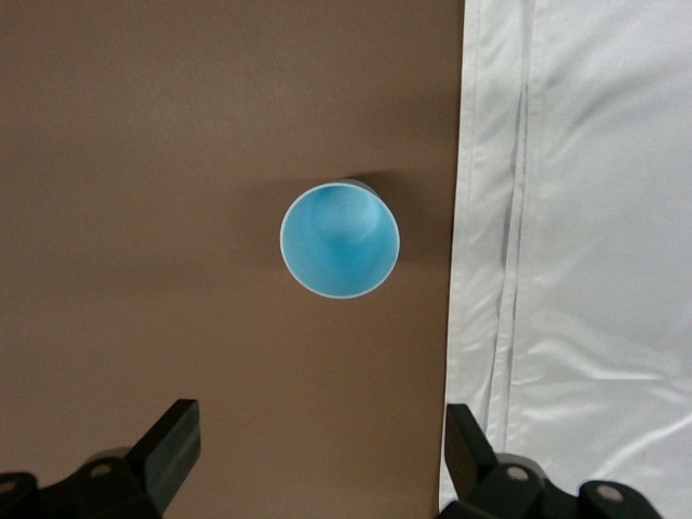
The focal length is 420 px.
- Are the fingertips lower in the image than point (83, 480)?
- No.
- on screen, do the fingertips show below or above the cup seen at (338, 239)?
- Below.
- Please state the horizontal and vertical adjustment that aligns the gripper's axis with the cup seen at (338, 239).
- Right: 1 mm, up: 66 mm.
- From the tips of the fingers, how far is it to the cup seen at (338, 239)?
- 199 mm.
